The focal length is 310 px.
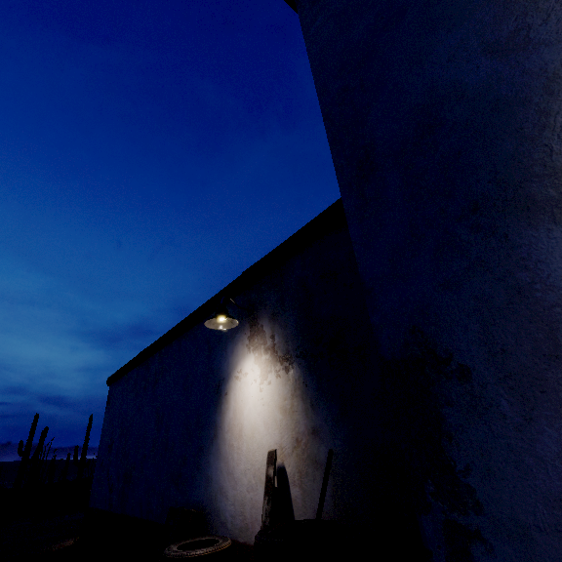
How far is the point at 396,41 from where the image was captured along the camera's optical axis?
4.55 feet

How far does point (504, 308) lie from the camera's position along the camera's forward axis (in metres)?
0.82

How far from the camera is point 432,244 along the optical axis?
1.02m

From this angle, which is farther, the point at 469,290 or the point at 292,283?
the point at 292,283

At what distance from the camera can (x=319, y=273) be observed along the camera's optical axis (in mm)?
3772

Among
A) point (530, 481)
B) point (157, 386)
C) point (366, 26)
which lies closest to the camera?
point (530, 481)

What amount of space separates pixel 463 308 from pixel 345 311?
7.97ft

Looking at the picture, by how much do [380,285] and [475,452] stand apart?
0.56m

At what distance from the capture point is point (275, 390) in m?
3.88

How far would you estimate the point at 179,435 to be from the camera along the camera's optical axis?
5.58m

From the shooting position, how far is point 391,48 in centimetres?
140

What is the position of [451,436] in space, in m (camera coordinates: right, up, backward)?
(0.46, -0.42, -0.85)

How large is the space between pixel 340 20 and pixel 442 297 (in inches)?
70.9

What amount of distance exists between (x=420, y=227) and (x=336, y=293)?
2.43 m

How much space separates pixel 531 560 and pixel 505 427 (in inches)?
10.2

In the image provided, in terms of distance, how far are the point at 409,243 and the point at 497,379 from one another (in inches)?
19.4

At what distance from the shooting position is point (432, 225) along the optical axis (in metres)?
1.04

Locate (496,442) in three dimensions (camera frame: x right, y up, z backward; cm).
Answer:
(53, -40, -77)

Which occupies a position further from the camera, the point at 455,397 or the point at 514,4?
the point at 514,4

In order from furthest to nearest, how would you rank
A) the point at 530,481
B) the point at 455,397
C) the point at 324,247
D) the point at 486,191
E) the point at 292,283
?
the point at 292,283, the point at 324,247, the point at 486,191, the point at 455,397, the point at 530,481

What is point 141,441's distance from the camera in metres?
6.87

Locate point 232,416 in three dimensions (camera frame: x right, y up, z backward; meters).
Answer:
(-0.68, -1.91, -4.46)

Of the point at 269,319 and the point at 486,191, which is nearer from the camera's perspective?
the point at 486,191
